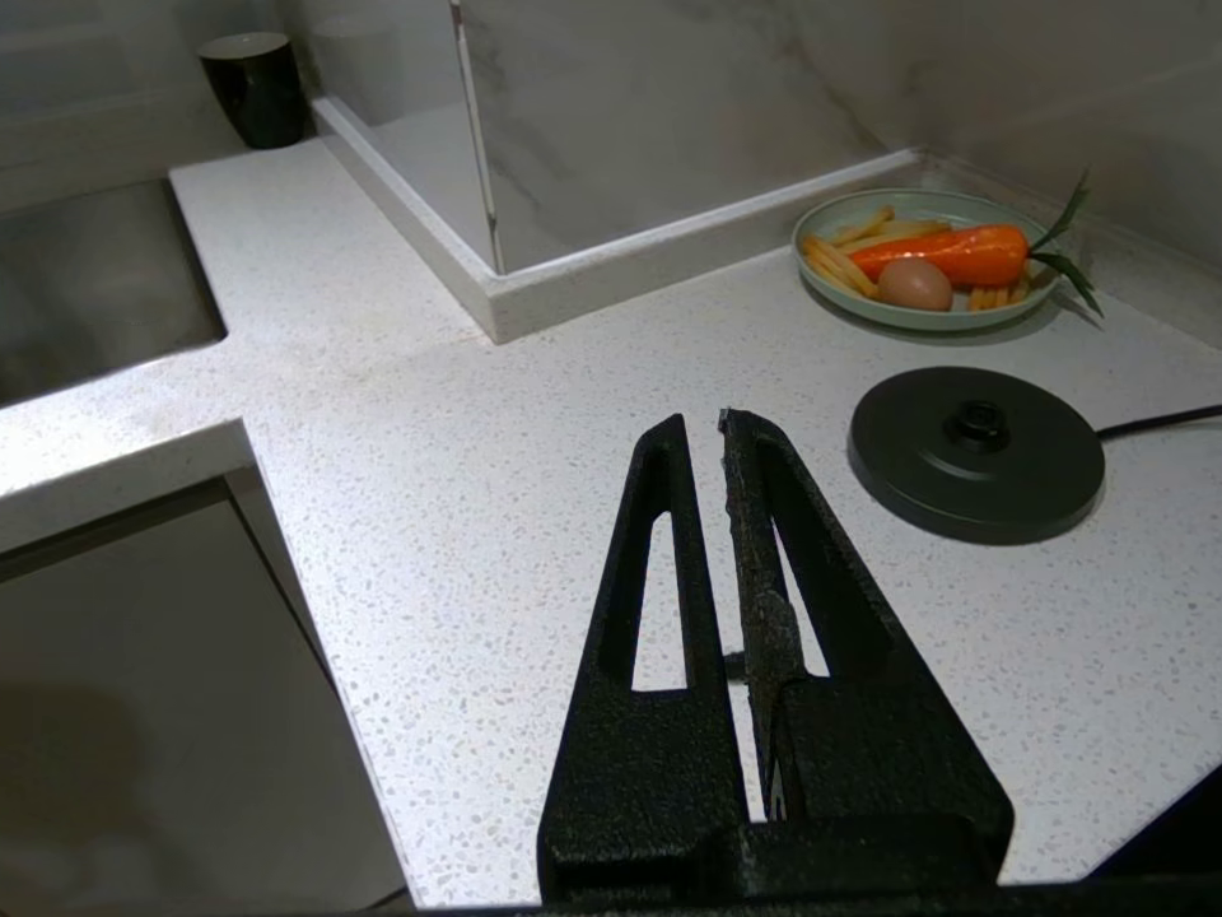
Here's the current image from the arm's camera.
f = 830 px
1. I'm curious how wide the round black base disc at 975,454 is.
roughly 13.4 cm
